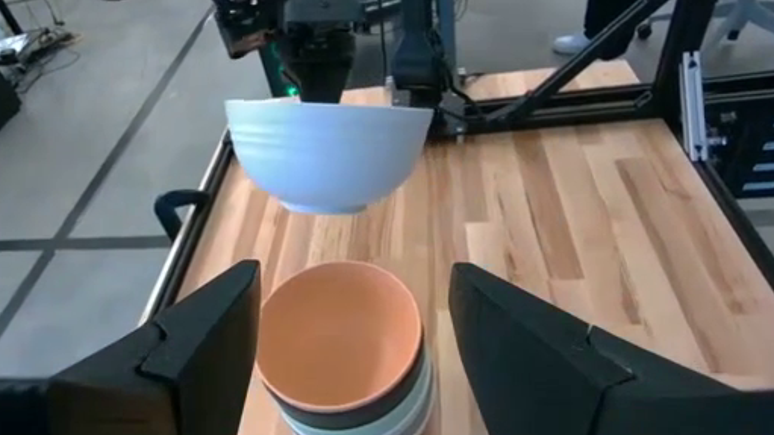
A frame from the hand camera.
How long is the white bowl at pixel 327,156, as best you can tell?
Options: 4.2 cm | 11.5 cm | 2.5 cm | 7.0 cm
11.5 cm
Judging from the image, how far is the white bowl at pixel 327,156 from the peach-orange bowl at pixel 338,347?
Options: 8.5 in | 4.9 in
8.5 in
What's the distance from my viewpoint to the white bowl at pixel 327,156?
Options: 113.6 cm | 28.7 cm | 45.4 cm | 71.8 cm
28.7 cm
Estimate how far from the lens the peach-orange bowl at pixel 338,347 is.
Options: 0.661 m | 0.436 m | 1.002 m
0.436 m
